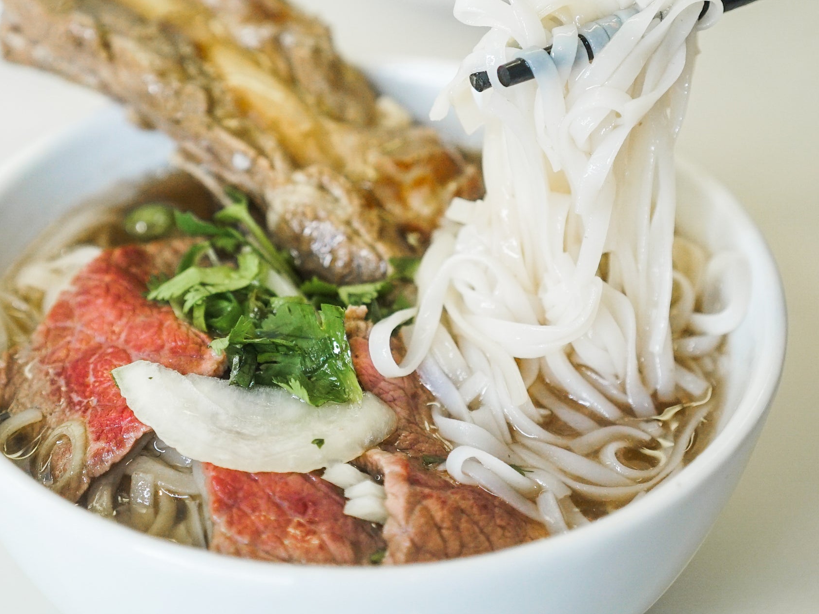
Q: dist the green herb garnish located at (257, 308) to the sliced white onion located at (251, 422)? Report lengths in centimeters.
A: Approx. 3.8 centimeters.
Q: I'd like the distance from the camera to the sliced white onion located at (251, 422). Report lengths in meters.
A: Approx. 0.312 meters.
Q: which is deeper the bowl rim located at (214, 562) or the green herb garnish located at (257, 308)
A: The green herb garnish.
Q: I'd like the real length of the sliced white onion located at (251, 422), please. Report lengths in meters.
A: Approx. 0.053 meters.
